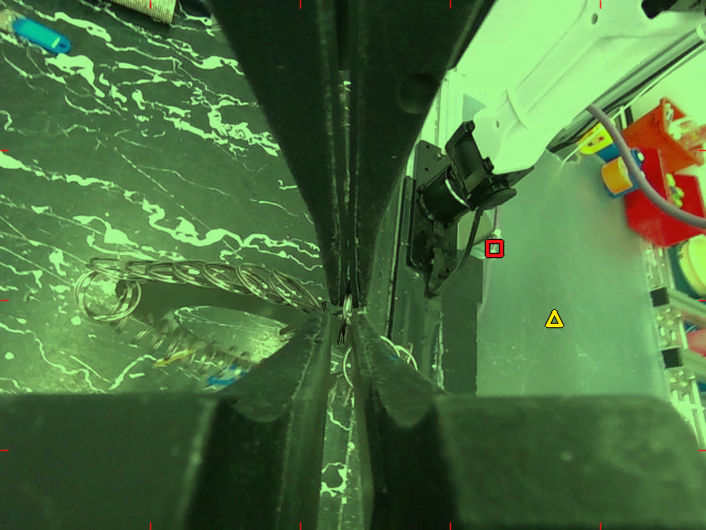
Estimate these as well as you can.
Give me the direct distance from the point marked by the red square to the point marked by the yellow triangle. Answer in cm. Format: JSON {"value_cm": 13}
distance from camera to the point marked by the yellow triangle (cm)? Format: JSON {"value_cm": 61}
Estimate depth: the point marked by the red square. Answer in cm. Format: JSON {"value_cm": 60}
